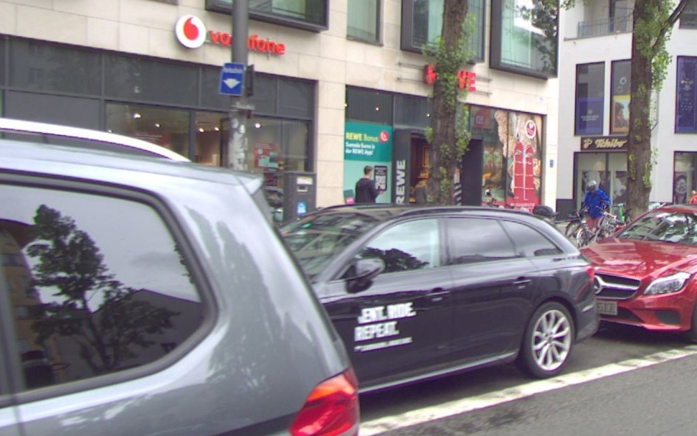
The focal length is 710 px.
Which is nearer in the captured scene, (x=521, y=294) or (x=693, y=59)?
(x=521, y=294)

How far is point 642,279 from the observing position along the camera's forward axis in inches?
280

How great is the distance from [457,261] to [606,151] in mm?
31906

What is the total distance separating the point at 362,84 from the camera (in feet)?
62.7

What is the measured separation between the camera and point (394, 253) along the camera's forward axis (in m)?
6.07

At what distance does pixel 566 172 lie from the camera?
3542 cm

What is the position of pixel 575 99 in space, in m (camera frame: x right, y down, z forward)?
(11.56, -5.78, 34.95)

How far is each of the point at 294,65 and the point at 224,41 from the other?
77.3 inches

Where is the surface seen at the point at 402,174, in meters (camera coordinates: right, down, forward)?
(1.56, -1.17, 19.86)

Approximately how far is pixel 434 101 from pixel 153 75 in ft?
22.6

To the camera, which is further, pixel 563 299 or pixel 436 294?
pixel 563 299

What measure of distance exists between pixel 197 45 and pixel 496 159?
10570 millimetres

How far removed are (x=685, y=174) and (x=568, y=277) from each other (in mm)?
30058

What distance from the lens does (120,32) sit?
601 inches

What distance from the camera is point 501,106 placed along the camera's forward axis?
22.6m

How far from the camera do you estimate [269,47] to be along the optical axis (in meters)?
17.2

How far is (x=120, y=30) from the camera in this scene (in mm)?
15261

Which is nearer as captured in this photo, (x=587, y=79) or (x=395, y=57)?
(x=395, y=57)

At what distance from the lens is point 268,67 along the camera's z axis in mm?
17379

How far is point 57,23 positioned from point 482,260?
12015mm

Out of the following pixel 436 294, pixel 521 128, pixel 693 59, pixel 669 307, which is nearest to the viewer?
pixel 436 294

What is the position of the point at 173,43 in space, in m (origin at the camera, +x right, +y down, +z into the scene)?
(-3.74, -3.65, 15.96)

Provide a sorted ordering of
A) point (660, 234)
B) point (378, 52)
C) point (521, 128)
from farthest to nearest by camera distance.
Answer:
point (521, 128) > point (378, 52) > point (660, 234)
